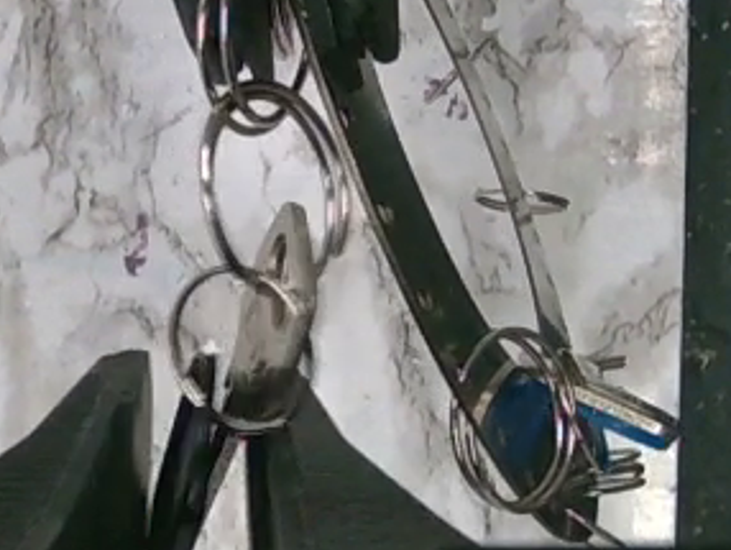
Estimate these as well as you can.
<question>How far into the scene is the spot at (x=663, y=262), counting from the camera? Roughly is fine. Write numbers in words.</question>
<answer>thirty-nine centimetres</answer>
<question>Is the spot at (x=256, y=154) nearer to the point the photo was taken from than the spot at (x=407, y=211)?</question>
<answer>no</answer>
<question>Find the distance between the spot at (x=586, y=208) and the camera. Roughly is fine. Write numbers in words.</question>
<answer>thirty-nine centimetres</answer>
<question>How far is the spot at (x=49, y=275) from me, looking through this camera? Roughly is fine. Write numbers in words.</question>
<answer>forty centimetres</answer>
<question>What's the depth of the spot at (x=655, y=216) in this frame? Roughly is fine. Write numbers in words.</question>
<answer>thirty-nine centimetres</answer>
